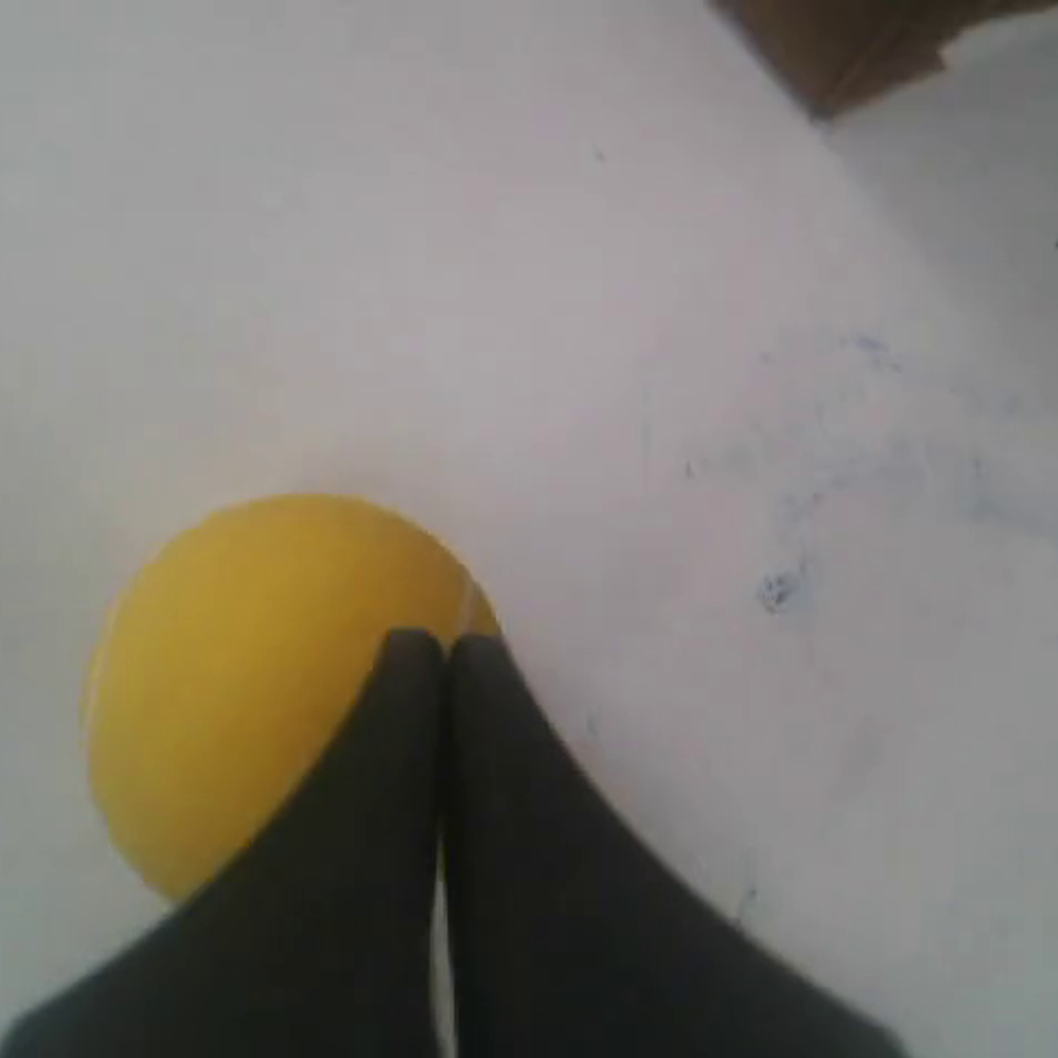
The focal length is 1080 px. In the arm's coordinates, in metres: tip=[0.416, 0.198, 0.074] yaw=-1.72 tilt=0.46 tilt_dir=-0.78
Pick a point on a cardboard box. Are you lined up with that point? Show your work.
Cardboard box: at (840, 54)
Spot straight below the gripper: (348, 681)
Error right in the image ≈ 0.086 m
Error up in the image ≈ 0.111 m
Image right, in the arm's axes = (cos(yaw), sin(yaw)) = (cos(-1.72), sin(-1.72)) = (-0.149, -0.989)
Image up, in the arm's axes = (-sin(yaw), cos(yaw)) = (0.989, -0.149)
Move = error right · image right + error up · image up = 0.086 · (-0.149, -0.989) + 0.111 · (0.989, -0.149) = (0.097, -0.102) m
Target = tip + move = (0.416, 0.198) + (0.097, -0.102) = (0.513, 0.096) m
Distance to move = √(0.097² + (-0.102)²) = 0.141 m
Lined up (within 0.02 m)? 0.141 ≥ 0.02, so no
